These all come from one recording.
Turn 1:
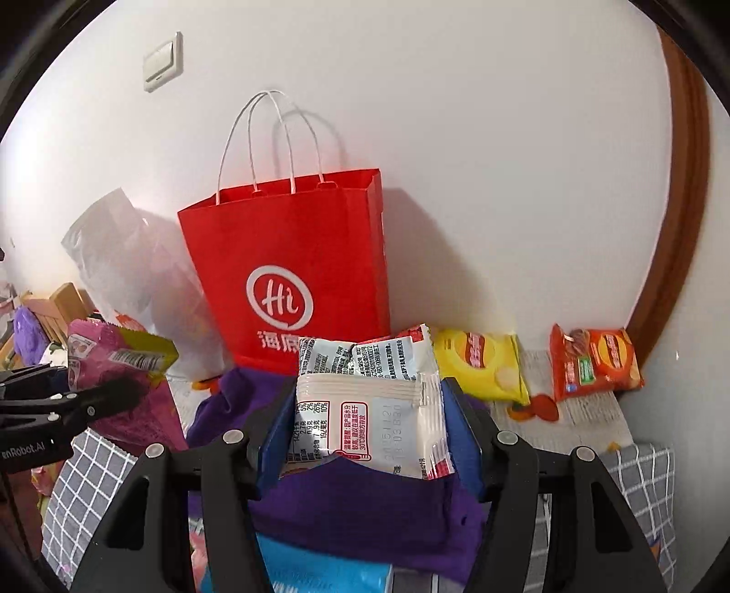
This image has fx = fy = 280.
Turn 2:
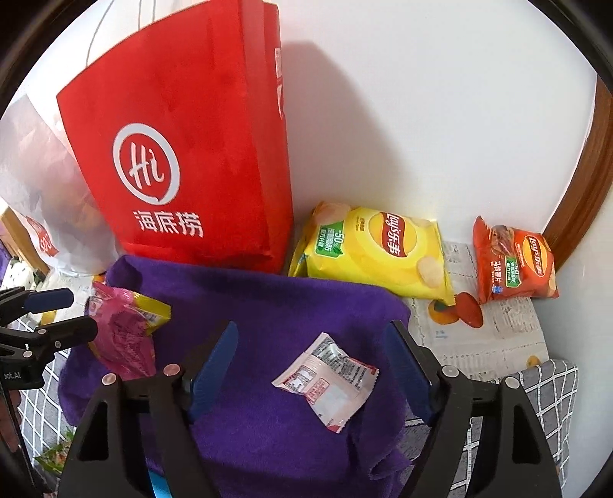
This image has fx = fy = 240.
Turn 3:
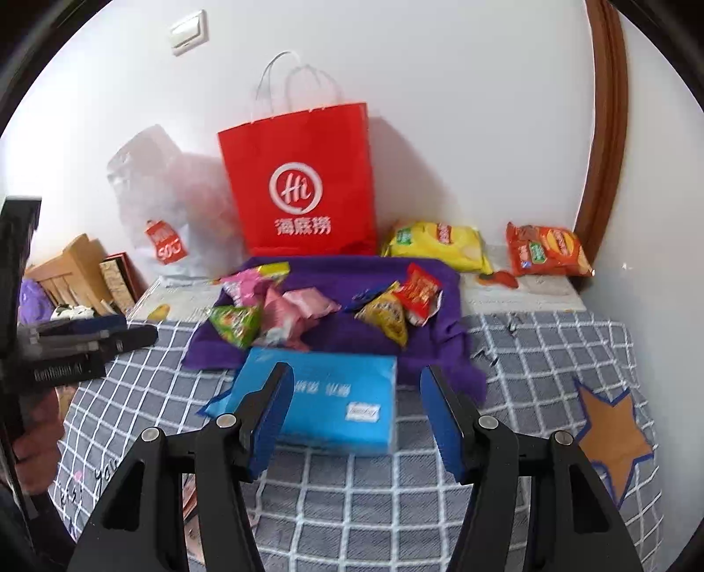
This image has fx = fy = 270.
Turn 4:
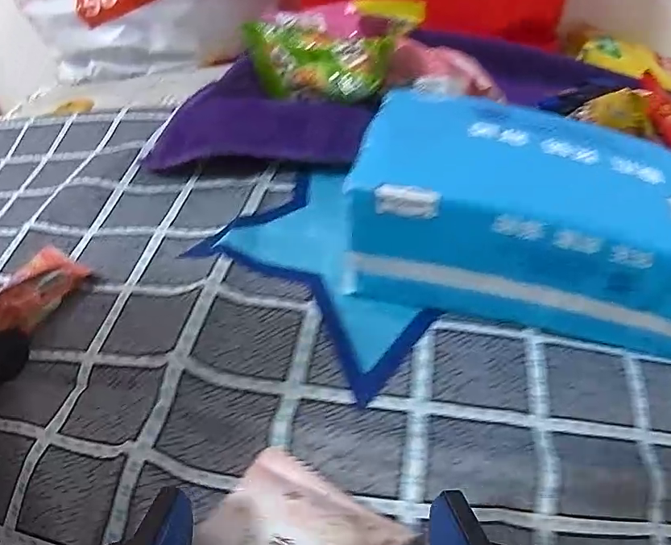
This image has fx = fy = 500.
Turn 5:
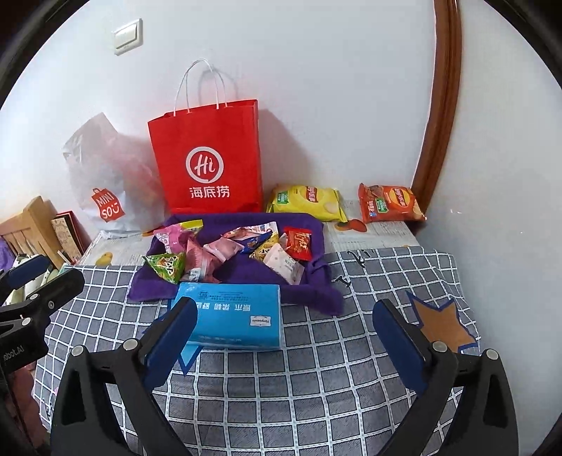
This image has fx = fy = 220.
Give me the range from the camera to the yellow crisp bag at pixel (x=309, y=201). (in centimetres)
Roughly 50.6 cm
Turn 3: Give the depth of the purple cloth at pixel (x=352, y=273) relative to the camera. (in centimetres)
Roughly 44.0 cm
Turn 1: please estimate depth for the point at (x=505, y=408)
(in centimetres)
Roughly 33.5 cm
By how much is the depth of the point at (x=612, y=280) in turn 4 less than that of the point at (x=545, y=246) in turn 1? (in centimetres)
17.2 cm
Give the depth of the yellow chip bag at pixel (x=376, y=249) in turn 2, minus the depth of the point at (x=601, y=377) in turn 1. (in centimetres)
-6.5 cm
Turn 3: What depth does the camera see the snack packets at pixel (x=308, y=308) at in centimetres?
Roughly 33.7 cm
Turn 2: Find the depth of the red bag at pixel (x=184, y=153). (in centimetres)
Roughly 14.2 cm
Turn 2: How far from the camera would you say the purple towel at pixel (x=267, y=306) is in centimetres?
Roughly 23.3 cm
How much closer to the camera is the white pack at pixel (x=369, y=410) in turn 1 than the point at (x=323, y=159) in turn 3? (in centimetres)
23.9 cm
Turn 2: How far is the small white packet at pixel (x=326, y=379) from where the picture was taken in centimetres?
Roughly 17.2 cm
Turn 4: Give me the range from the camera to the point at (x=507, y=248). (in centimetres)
Roughly 15.9 cm
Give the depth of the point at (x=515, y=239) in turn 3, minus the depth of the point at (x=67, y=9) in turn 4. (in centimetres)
6.6 cm
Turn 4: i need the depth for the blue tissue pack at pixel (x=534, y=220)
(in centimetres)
Roughly 14.9 cm
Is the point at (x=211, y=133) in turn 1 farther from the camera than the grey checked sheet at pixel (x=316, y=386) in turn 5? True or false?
True
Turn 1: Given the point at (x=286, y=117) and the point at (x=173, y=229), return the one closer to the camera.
The point at (x=286, y=117)
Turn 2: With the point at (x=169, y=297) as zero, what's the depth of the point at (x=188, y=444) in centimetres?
Roughly -19.7 cm
